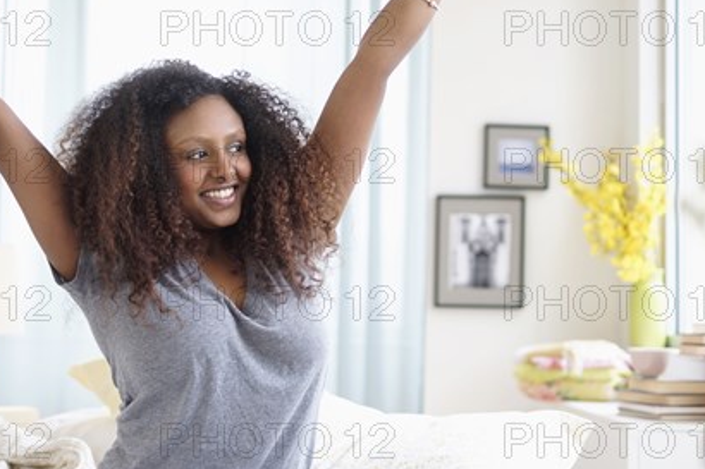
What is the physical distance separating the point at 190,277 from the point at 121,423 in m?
0.22

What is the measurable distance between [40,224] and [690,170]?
2.99m

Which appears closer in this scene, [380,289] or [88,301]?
[88,301]

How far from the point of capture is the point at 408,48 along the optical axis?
201 centimetres

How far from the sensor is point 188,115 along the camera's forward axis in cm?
195

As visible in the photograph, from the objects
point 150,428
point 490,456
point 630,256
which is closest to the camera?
point 150,428

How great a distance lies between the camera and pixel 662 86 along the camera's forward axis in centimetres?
461

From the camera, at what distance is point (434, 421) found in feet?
8.60

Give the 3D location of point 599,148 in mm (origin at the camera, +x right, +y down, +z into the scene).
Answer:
(857, -299, 4750)

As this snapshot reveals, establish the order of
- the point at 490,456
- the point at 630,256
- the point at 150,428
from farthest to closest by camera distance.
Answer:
the point at 630,256
the point at 490,456
the point at 150,428

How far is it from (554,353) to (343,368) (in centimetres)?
84

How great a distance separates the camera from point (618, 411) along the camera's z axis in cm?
390

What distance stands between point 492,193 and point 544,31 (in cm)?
60

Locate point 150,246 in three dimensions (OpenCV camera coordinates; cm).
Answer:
(-27, 2, 185)

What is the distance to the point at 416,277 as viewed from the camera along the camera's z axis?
4719mm

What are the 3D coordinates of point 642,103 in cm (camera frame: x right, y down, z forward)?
(98, -44, 461)

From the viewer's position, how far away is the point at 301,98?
4702mm

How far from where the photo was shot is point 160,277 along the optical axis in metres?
1.84

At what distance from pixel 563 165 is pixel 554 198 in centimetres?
12

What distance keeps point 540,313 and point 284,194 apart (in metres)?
2.83

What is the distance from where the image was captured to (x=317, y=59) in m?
4.74

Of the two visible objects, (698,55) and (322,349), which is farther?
(698,55)

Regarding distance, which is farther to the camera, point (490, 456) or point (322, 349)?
point (490, 456)
